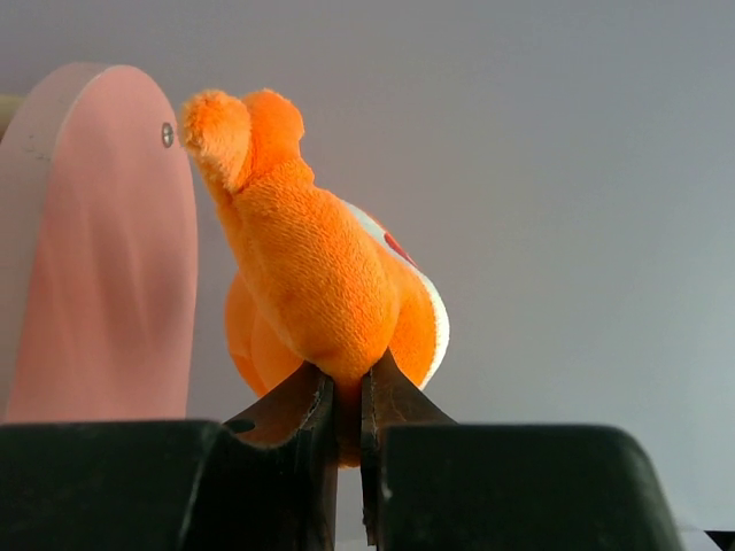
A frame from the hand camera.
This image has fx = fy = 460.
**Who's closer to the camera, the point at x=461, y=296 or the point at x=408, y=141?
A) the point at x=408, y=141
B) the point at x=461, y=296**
A)

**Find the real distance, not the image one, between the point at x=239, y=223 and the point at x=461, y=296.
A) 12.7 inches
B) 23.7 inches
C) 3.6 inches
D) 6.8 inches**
A)

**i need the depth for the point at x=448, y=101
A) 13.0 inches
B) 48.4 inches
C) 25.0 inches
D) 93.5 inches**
A)

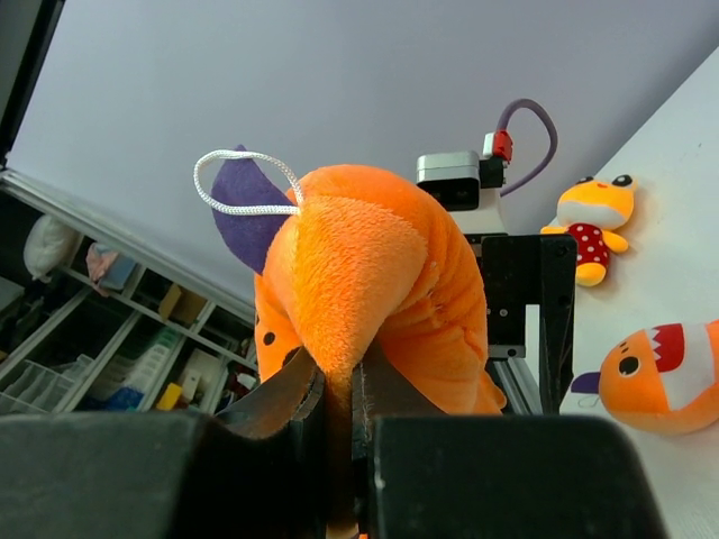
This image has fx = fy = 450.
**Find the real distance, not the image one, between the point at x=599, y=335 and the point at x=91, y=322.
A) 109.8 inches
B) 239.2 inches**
A)

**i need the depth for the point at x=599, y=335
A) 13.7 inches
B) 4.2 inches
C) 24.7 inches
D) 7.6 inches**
C)

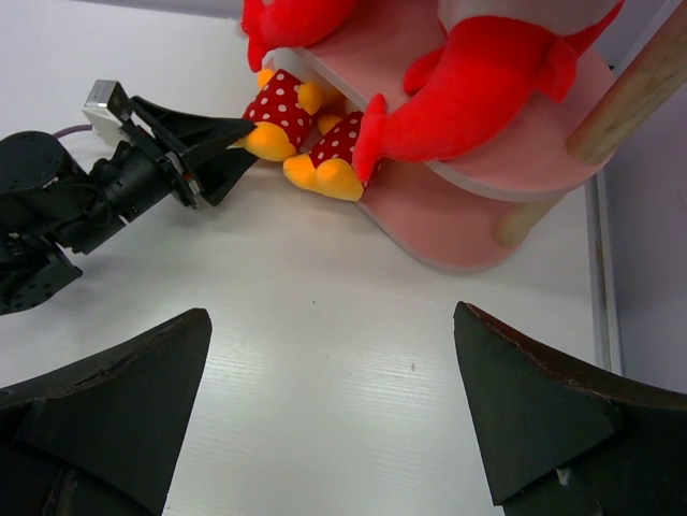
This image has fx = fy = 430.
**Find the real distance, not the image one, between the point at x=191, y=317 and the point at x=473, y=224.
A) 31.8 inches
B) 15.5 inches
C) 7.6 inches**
B)

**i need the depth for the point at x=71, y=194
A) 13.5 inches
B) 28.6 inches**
A)

